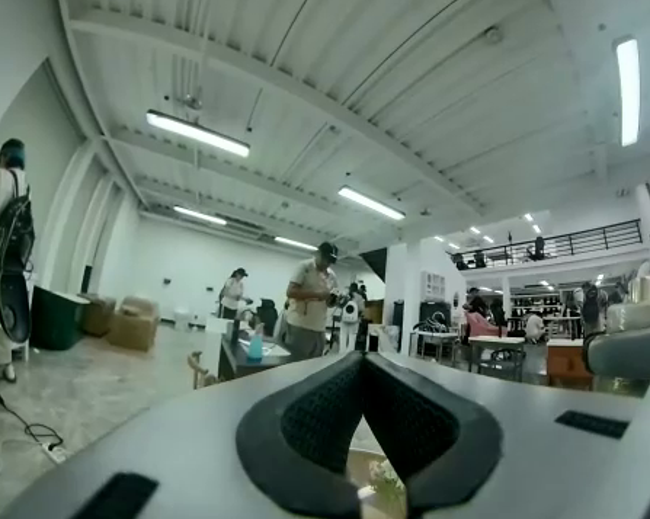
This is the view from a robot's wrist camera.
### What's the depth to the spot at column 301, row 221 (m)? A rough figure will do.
5.0 meters

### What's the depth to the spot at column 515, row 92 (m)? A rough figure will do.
1.1 meters

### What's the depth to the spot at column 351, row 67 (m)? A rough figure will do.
1.4 meters

